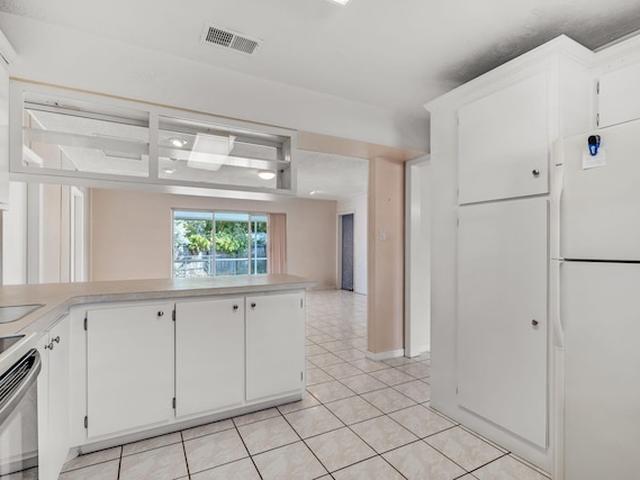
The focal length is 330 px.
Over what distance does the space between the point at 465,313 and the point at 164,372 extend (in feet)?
6.55

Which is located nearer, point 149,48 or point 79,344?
point 79,344

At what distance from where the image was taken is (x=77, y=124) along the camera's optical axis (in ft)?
7.17

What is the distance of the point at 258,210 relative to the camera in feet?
26.4

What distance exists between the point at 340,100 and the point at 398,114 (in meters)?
0.69

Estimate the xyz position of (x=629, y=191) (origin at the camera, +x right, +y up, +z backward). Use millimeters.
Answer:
(1275, 200, -1403)

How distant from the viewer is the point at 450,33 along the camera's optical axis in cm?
204

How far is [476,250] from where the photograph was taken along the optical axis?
2.20 meters

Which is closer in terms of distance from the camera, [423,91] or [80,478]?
[80,478]

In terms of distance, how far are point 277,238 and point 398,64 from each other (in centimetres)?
634

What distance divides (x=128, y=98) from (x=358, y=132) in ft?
6.07

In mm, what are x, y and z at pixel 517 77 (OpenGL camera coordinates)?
(1156, 954, -1966)

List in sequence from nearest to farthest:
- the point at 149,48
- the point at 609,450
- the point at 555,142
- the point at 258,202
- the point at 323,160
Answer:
1. the point at 609,450
2. the point at 555,142
3. the point at 149,48
4. the point at 323,160
5. the point at 258,202

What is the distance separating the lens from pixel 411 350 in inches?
147

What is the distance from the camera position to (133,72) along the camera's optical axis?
86.0 inches

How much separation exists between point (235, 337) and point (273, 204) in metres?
6.17

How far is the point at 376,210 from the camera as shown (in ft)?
11.9

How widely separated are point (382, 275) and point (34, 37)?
11.1 ft

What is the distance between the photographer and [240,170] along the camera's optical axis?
9.08ft

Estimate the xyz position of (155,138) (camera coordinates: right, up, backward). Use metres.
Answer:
(-1.17, 0.72, -2.30)

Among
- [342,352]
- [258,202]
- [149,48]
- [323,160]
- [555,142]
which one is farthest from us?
[258,202]

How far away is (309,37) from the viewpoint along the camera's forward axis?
81.9 inches
